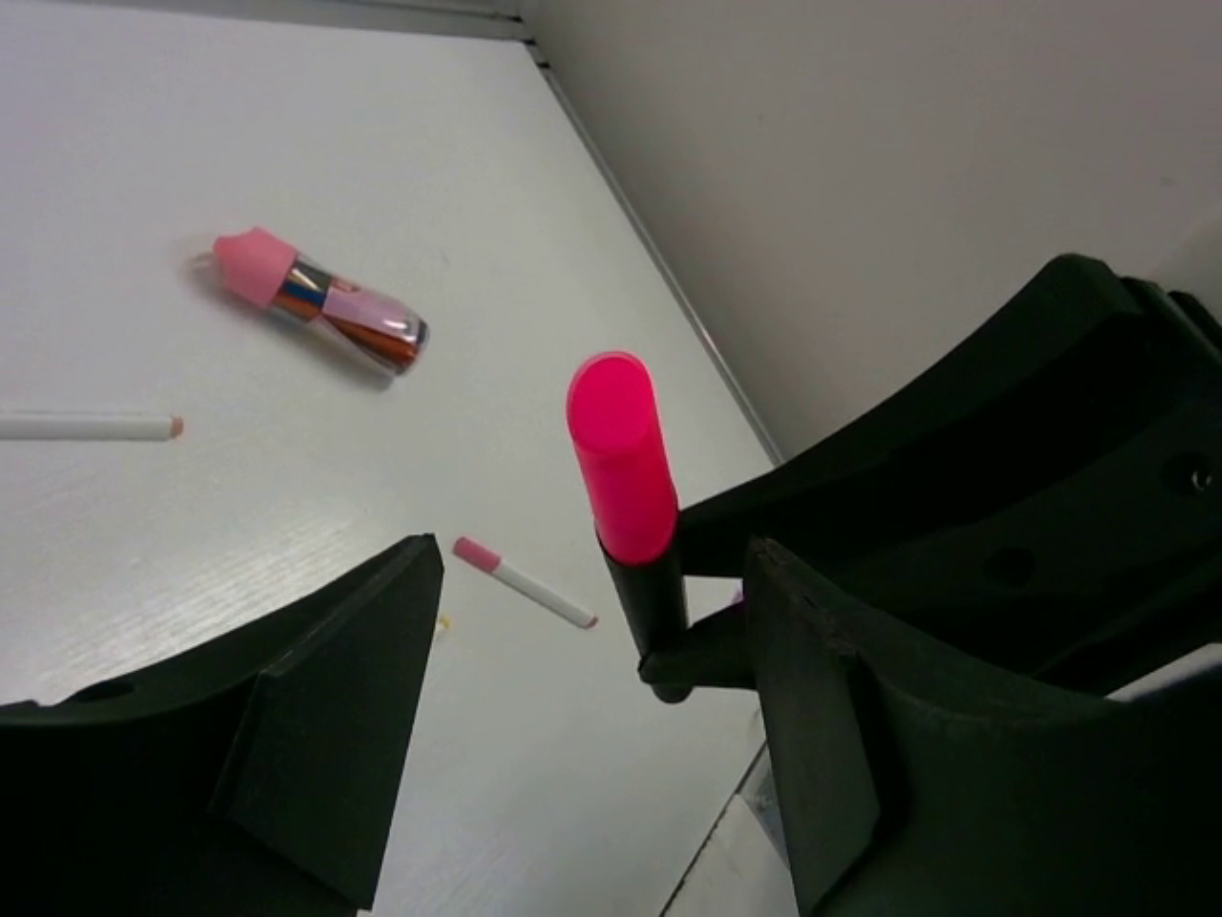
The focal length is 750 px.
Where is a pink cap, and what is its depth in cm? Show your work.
Location: (613, 411)
Edge pixels: (582, 467), (664, 449)
Apparent span = √((664 − 582)² + (467 − 449)²) = 84 px
Physical span ≈ 1.5 cm
Depth = focal length × physical span / apparent span = 750 × 1.5 / 84 = 13.4 cm
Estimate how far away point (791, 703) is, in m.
0.106
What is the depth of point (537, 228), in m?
0.687
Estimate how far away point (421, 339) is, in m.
0.491
